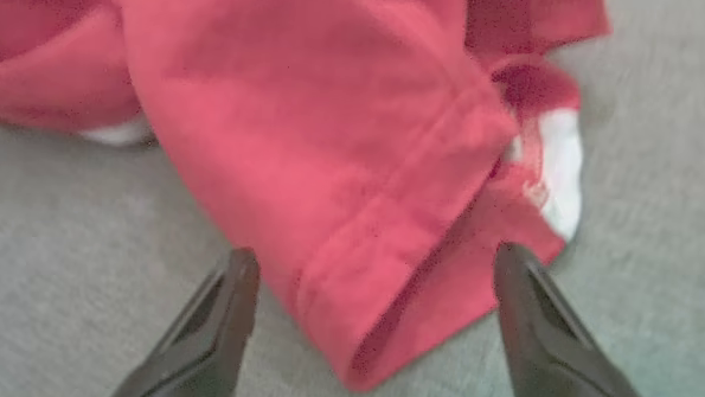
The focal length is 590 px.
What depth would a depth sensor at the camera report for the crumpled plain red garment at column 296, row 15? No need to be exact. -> Roughly 137 mm.
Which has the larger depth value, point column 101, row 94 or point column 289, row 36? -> Point column 101, row 94.
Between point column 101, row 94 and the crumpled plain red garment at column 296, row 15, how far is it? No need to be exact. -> Roughly 67 mm.
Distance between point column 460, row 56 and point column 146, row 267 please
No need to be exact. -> Roughly 97 mm.
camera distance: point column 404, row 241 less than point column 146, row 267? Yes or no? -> Yes.
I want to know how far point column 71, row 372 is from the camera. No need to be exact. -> Roughly 138 mm.
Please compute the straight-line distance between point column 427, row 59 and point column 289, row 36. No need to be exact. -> Roughly 33 mm.
